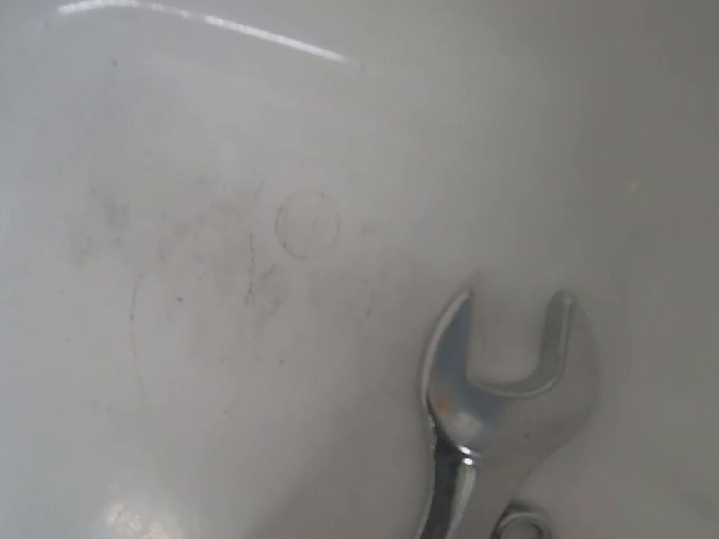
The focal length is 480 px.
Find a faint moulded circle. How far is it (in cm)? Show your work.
Location: (307, 224)
Opposite edges: (275, 218), (338, 231)
Size in pixels = √((338 − 275)² + (231 − 218)²) = 64 px
Actual size ≈ 1.2 cm
Depth = focal length × actual size / size in pixels = 480 × 1.2 / 64 = 9.0 cm
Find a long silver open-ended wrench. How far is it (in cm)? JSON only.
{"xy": [495, 429], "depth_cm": 9.8}
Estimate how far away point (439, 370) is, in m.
0.095
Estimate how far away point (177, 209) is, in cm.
8.8
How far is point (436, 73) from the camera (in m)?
0.083
